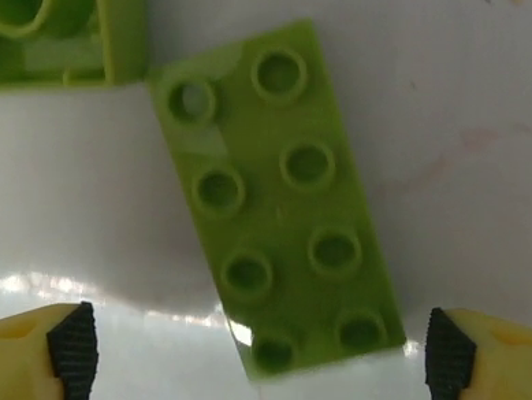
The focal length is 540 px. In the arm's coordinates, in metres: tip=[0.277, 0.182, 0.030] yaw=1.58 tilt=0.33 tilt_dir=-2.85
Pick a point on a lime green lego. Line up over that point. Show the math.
Lime green lego: at (246, 111)
Going straight down, the gripper lands at: (264, 319)
Offset right in the image ≈ -0.004 m
Offset up in the image ≈ 0.038 m
Image right, in the arm's axes = (cos(yaw), sin(yaw)) = (cos(1.58), sin(1.58)) = (-0.009, 1.000)
Image up, in the arm's axes = (-sin(yaw), cos(yaw)) = (-1.000, -0.009)
Move = offset right × image right + offset up × image up = -0.004 × (-0.009, 1.000) + 0.038 × (-1.000, -0.009) = (-0.038, -0.004) m
Target = tip + move = (0.277, 0.182) + (-0.038, -0.004) = (0.239, 0.178) m
Distance to move = √((-0.038)² + (-0.004)²) = 0.038 m
Lined up before the move (within 0.02 m)? 0.038 ≥ 0.02, so no
